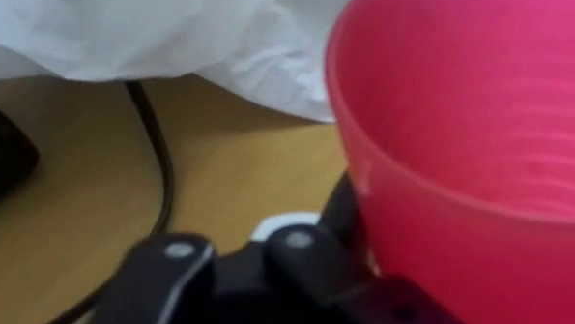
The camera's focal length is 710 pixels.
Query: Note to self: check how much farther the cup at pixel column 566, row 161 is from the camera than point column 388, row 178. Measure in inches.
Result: Just about 2.0 inches.
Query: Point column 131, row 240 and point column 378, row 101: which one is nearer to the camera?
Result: It looks like point column 378, row 101 is nearer.
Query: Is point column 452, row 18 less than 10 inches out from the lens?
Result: yes
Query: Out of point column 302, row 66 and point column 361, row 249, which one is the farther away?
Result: Point column 302, row 66 is deeper.
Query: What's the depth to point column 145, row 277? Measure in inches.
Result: Somewhere near 4.4 inches.
